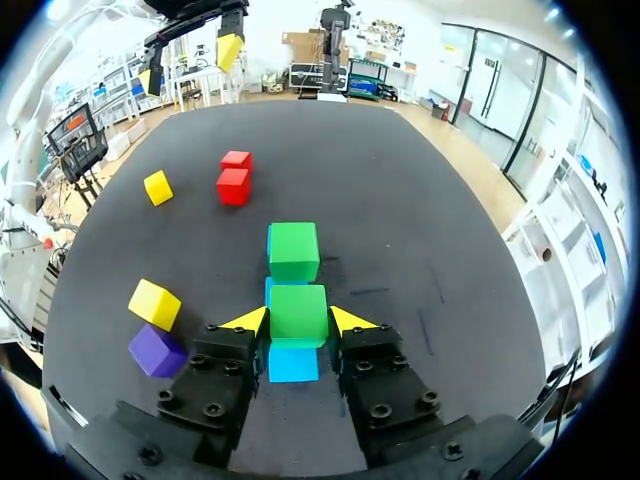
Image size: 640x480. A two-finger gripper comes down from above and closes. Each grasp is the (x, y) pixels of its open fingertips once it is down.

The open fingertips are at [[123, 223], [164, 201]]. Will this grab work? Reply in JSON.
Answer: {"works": false, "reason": "misses"}

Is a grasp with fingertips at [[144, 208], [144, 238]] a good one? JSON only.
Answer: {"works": false, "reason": "misses"}

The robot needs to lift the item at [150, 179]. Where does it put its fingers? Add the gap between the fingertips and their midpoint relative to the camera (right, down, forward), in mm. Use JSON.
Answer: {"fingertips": [[144, 202], [176, 183]], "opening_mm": 52, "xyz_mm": [-196, -54, 231]}

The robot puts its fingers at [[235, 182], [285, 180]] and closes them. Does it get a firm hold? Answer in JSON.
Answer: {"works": false, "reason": "finger_hits_object"}

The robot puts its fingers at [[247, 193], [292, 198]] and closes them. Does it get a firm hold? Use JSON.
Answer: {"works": false, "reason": "finger_hits_object"}

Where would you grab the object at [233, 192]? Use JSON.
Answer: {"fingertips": [[216, 190], [257, 192]]}

